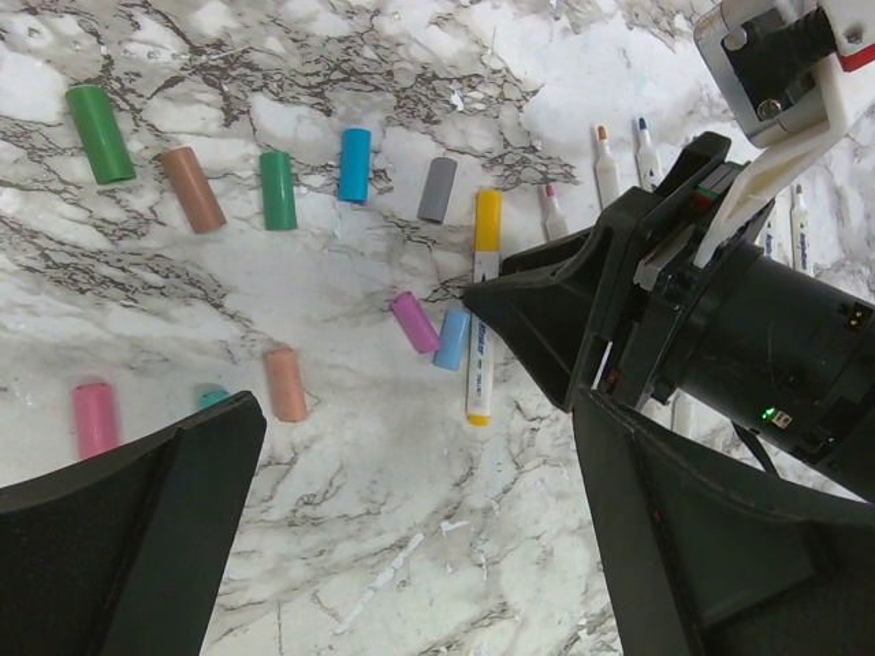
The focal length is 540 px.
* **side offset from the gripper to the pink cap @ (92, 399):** Left by 4.7 in
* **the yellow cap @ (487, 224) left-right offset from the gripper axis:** Right by 1.2 in
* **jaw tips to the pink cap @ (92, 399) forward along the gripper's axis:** 0.9 in
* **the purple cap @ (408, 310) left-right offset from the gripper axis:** Left by 0.3 in
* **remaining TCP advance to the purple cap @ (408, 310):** 3.6 in
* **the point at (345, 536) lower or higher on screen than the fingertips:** Lower
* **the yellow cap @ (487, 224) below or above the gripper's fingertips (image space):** Above
